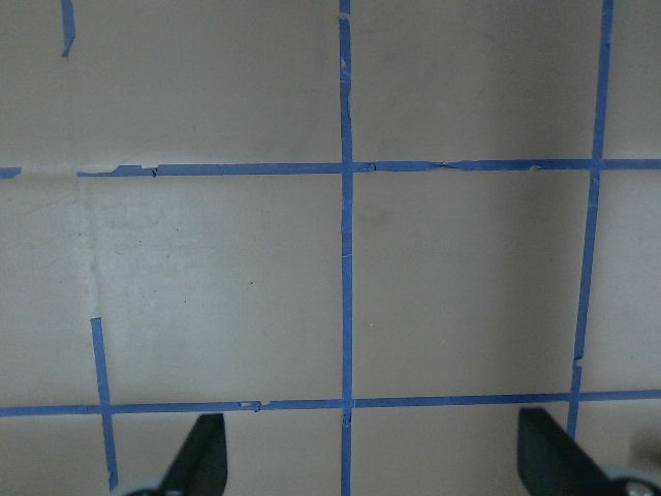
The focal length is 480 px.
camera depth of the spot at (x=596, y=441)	515 millimeters
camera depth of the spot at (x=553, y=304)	483 millimeters
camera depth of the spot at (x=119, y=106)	433 millimeters
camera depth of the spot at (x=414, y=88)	439 millimeters
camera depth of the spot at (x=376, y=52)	432 millimeters
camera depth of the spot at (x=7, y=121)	432 millimeters
